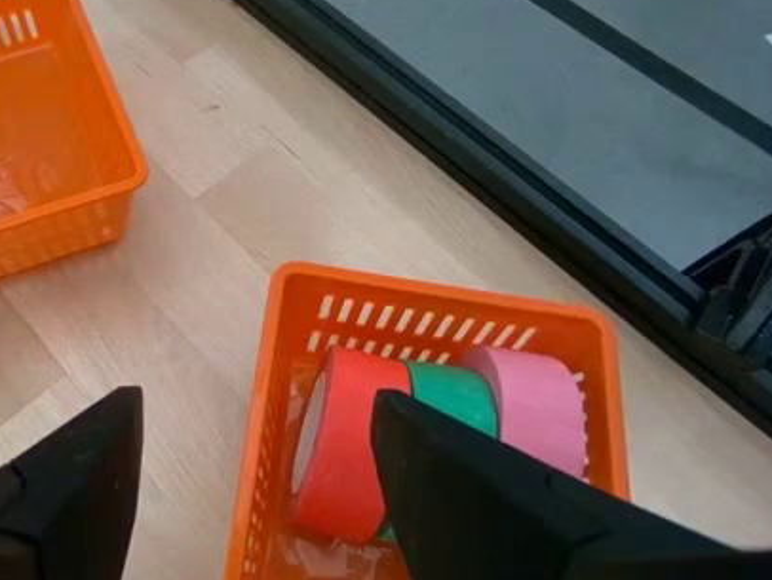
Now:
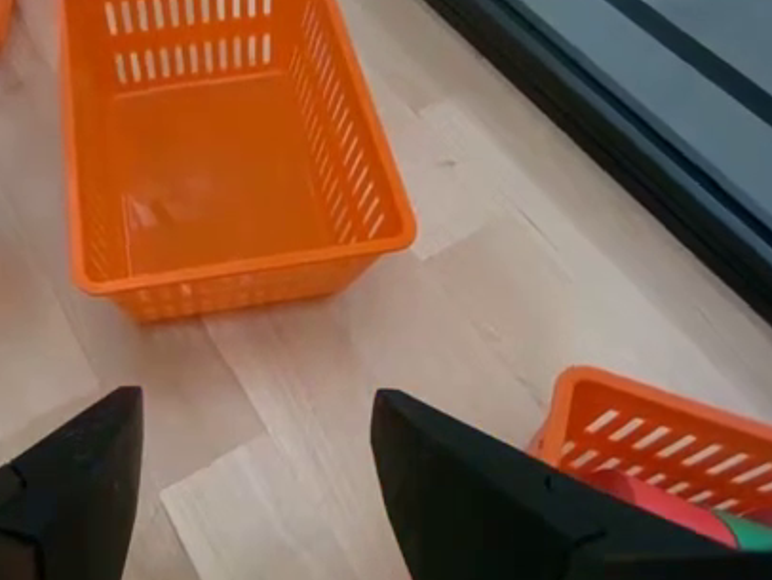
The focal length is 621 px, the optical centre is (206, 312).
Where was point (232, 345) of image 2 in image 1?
[29, 303]
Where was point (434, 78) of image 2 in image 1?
[195, 31]
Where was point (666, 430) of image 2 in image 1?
[372, 305]
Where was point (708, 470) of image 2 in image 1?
[414, 332]
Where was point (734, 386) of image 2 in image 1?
[461, 263]
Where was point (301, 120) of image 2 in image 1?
[73, 87]
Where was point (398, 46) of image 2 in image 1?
[160, 5]
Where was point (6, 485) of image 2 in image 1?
on the gripper
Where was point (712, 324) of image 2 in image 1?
[441, 213]
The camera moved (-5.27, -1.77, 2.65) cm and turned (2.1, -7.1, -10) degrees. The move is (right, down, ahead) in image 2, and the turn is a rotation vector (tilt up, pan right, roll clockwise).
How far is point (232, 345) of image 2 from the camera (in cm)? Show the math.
Match in image 1: (29, 303)
Lens distortion: small
With the camera's turn undone = (29, 303) rotated by (-2.1, 7.1, 10) degrees = (112, 302)
Shift in x = 112 - 232 = -120 px
Pixels from centre = 112 - 206 = -94 px
Depth = (focal length * move right - pixels from centre * move ahead) / shift = (621 * (-5.27) - (-94) * 2.65) / (-120) = (-3272.67 - (-249.1)) / (-120) = -3023.57 / (-120) = 25.2 cm
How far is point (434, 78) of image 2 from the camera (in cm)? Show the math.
Match in image 1: (195, 31)
Lens distortion: small
With the camera's turn undone = (195, 31) rotated by (-2.1, 7.1, 10) degrees = (318, 64)
Shift in x = 318 - 434 = -116 px
Pixels from centre = 318 - 206 = 112 px
Depth = (focal length * move right - pixels from centre * move ahead) / shift = (621 * (-5.27) - 112 * 2.65) / (-116) = (-3272.67 - 296.8) / (-116) = -3569.47 / (-116) = 30.8 cm
